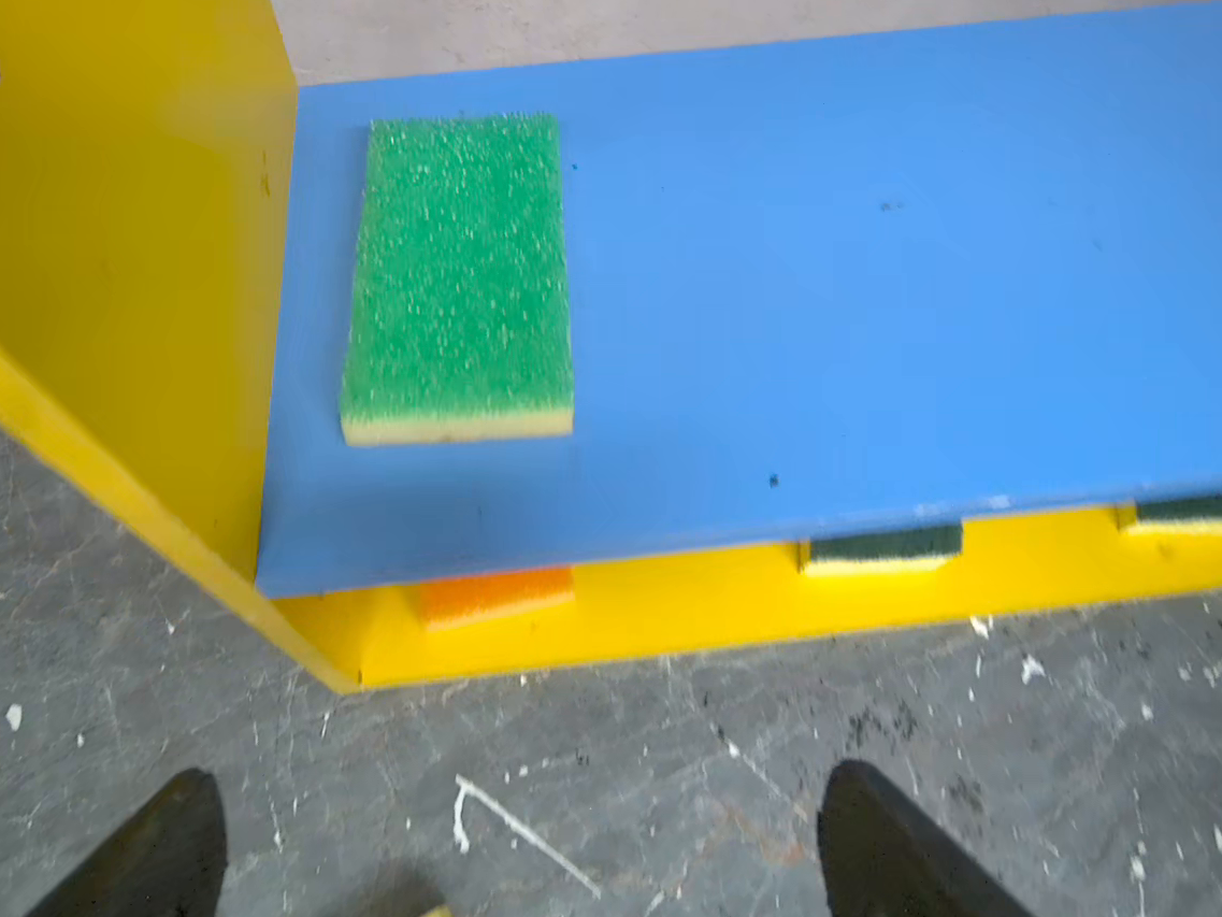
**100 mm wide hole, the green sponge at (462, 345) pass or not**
yes

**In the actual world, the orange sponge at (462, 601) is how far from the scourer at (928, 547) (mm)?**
approx. 204 mm

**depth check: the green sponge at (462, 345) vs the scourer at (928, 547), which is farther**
the scourer

